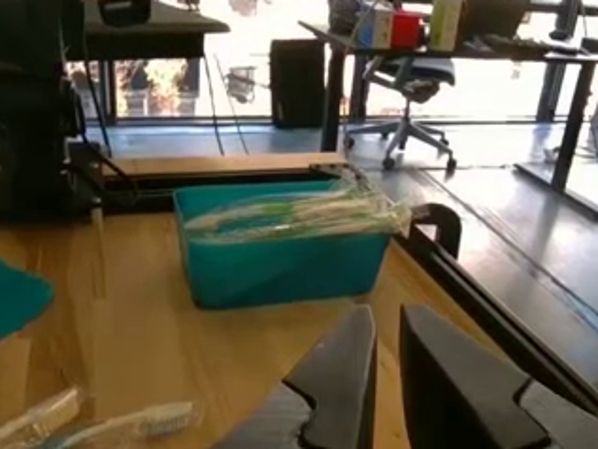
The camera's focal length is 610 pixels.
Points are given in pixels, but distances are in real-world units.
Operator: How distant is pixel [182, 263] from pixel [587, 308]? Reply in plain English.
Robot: My estimate is 2.00 metres.
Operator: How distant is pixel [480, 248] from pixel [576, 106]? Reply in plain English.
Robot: My estimate is 1.03 metres.
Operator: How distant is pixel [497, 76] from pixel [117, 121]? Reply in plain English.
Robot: My estimate is 2.44 metres.
